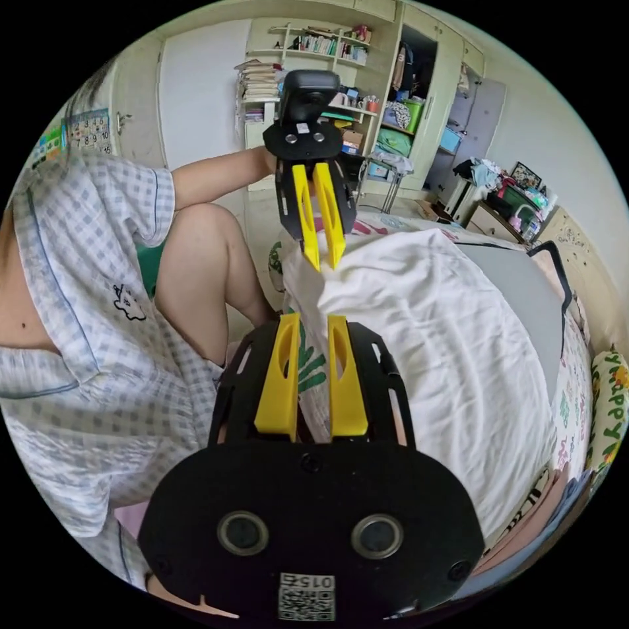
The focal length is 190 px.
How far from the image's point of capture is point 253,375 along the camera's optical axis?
7.7 centimetres

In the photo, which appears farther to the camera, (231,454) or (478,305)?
(478,305)

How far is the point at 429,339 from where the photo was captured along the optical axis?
19.6 cm

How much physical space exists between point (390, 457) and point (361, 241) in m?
0.289

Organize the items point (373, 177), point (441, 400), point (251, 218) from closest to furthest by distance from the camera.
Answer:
point (441, 400) → point (251, 218) → point (373, 177)

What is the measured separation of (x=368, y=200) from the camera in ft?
5.646

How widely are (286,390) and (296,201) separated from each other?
16.7 cm

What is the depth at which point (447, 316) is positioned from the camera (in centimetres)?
22.0

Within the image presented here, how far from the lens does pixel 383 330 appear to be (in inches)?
7.91

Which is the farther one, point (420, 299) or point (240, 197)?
point (240, 197)

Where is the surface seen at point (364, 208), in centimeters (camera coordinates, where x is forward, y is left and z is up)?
(157.7, -47.1, 100.1)

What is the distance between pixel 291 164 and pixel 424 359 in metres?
0.256

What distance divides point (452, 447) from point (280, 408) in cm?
20.2

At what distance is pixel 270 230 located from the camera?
1201mm

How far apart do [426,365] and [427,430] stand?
0.070 metres

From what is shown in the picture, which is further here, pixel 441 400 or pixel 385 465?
pixel 441 400

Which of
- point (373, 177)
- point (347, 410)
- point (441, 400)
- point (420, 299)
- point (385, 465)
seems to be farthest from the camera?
point (373, 177)

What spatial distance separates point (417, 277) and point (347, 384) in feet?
0.793

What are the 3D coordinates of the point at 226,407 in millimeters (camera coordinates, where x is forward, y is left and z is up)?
(64, 36, -37)

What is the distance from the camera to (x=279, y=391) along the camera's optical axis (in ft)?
0.231

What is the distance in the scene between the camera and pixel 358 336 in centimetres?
9.8

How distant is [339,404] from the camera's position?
0.065m

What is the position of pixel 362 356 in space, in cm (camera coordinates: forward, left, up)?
(8.6, -2.3, -2.0)
